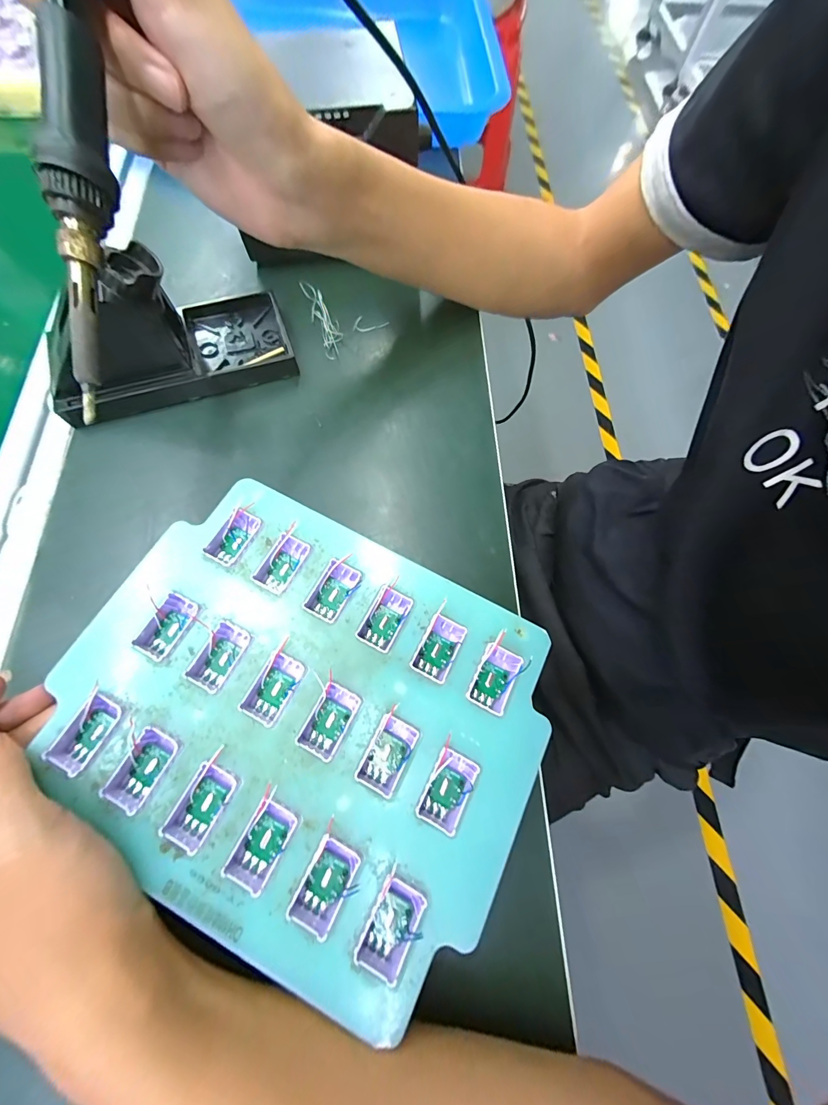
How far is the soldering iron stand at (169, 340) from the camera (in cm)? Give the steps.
Opposite edges: (48, 366), (279, 310)
Real span ≈ 16.3 cm
Span in pixels = √((279 − 48)² + (366 − 310)²) = 238 px
Focal length ≈ 360 px
Depth = focal length × real span / span in pixels = 360 × 16.3 / 238 = 24.7 cm
